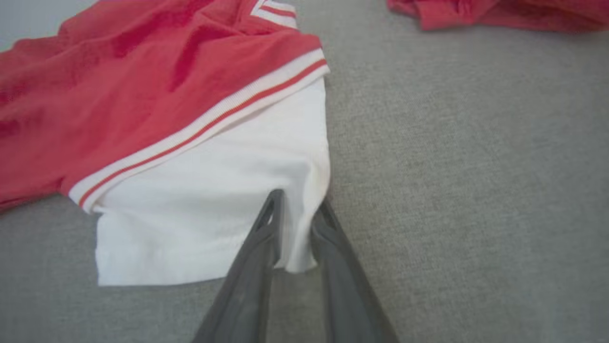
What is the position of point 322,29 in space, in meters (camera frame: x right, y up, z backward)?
(0.013, 0.118, -0.170)

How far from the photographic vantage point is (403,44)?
0.149 meters

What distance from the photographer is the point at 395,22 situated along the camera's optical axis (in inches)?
6.42

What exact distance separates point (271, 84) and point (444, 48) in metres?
0.109

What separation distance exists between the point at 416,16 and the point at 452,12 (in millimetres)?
23

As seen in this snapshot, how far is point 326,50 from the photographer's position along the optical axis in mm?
157

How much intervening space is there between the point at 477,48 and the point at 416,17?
0.158 feet

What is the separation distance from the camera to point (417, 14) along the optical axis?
0.162 m

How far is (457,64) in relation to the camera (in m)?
0.133

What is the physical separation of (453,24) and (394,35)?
37 millimetres

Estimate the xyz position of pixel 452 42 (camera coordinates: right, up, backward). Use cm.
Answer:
(9.3, 9.3, -14.3)

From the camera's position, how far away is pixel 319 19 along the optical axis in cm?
17.8

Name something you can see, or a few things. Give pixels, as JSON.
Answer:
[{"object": "white sleeve", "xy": [214, 200]}]

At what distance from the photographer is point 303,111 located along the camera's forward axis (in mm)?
129

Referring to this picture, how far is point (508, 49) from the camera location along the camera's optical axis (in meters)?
0.132
